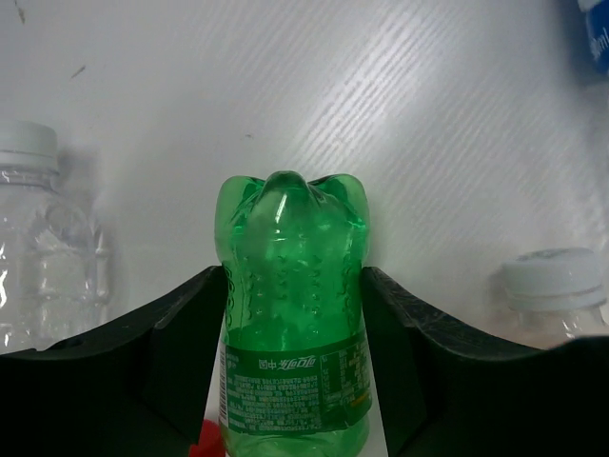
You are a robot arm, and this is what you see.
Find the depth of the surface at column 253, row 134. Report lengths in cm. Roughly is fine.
18
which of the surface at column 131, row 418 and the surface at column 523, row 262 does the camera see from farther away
surface at column 523, row 262
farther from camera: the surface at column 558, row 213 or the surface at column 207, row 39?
surface at column 207, row 39
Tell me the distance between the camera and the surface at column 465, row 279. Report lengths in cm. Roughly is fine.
17
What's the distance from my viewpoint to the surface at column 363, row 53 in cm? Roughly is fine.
17
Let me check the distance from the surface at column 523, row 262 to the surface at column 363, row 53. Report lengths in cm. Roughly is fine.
11
